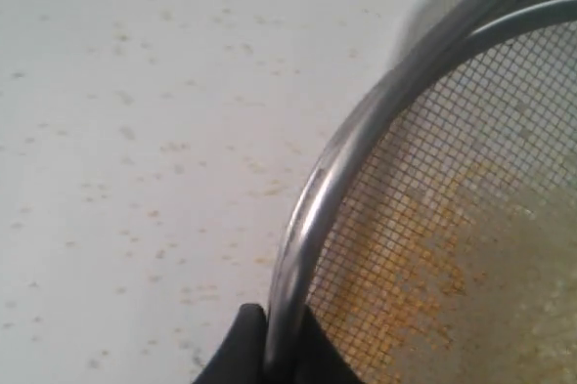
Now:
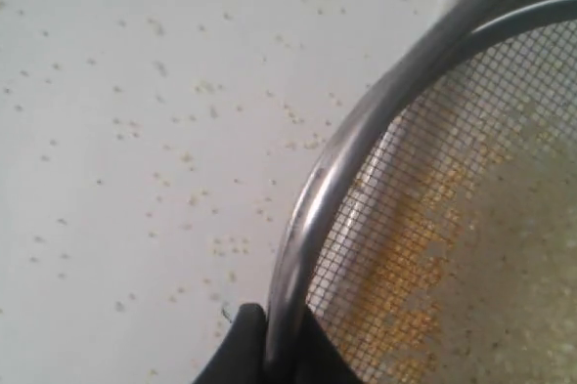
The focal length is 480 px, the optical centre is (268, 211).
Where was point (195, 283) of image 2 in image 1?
[166, 332]
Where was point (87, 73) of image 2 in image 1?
[55, 138]
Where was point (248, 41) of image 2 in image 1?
[206, 101]
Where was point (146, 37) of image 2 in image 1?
[110, 102]
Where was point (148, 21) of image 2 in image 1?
[111, 88]
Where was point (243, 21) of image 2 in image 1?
[200, 83]
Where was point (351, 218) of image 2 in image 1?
hidden
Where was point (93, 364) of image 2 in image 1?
out of view
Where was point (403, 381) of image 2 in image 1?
out of view
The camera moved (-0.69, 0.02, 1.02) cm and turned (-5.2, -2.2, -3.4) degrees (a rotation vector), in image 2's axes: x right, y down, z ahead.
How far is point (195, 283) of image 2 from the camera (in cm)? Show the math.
Same point in image 1: (166, 332)
Lens distortion: small
With the camera's turn undone = (166, 332) rotated by (5.2, 2.2, 3.4) degrees = (181, 280)
Shift in x = 181 - 195 = -14 px
Pixels from centre = 181 - 268 = -87 px
Depth = (focal length * move right - pixels from centre * move ahead) / shift = (480 * (-0.69) - (-87) * 1.02) / (-14) = (-331.2 - (-88.74)) / (-14) = -242.46 / (-14) = 17.3 cm
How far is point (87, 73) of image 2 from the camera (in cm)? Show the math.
Same point in image 1: (55, 138)
Lens distortion: small
With the camera's turn undone = (55, 138) rotated by (5.2, 2.2, 3.4) degrees = (79, 82)
Shift in y = 82 - 73 = 9 px, too small to triangulate
Depth by eye: about 16.8 cm
